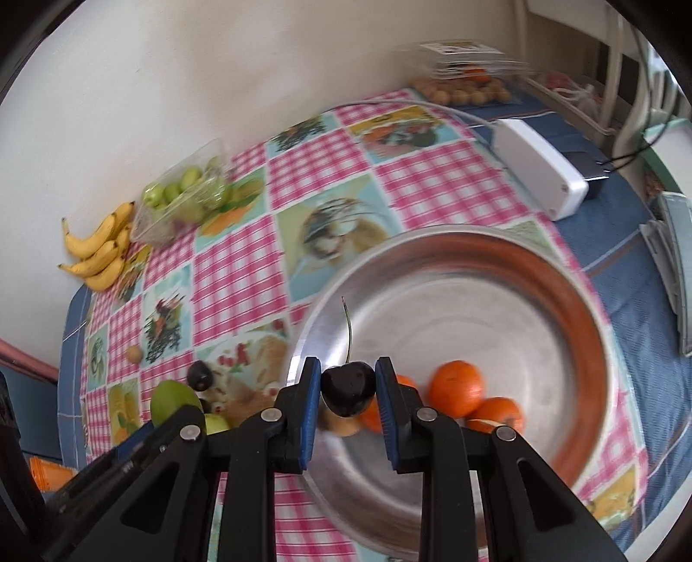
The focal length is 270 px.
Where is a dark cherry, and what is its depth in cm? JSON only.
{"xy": [347, 385], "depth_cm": 12.0}
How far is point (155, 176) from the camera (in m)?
0.362
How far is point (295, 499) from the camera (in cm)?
16.5
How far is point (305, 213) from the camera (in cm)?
27.1
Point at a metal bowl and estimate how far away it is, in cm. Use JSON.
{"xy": [436, 295], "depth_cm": 19.6}
